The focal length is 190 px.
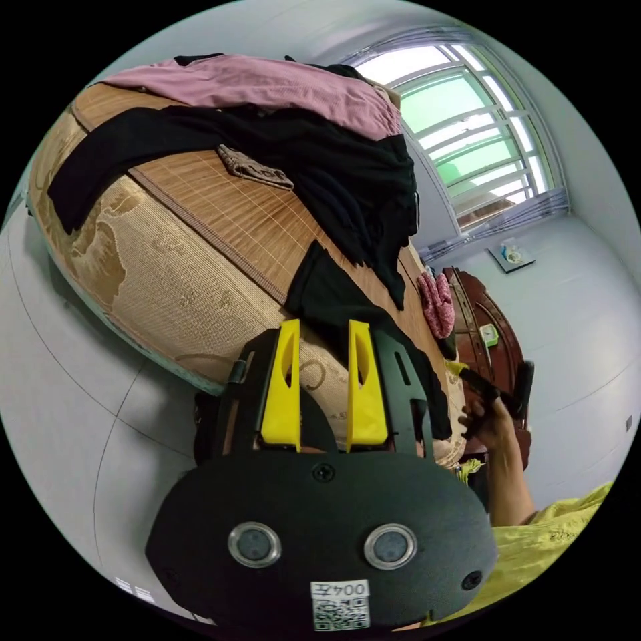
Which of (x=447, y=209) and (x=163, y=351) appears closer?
(x=163, y=351)

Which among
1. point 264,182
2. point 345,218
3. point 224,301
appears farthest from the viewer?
point 345,218

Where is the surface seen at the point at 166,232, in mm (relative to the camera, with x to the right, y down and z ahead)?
(-219, -133, 189)

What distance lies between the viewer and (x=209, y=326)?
253mm

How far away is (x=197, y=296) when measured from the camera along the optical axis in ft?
0.76

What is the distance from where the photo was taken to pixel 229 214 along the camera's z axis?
265mm

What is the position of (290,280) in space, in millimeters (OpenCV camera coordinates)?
(-60, -85, 329)

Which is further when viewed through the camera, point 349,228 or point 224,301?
point 349,228

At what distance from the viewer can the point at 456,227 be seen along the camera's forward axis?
2.90 meters

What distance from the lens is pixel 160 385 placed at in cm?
67.6

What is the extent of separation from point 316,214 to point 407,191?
0.42 meters

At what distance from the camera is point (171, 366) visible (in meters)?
0.35

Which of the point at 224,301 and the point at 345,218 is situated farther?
the point at 345,218

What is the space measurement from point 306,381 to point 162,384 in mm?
833

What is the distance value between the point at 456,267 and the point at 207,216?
4.14m

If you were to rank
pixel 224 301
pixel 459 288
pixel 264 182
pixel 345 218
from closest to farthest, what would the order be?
pixel 224 301
pixel 264 182
pixel 345 218
pixel 459 288

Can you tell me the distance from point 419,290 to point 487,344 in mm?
1418

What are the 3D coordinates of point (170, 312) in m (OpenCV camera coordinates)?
(-0.227, -0.024, 0.226)

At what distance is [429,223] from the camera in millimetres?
2958

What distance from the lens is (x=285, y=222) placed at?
0.38 meters

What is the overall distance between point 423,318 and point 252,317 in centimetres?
140.2

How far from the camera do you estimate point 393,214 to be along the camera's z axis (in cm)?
65.8

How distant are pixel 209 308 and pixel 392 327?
0.55 metres
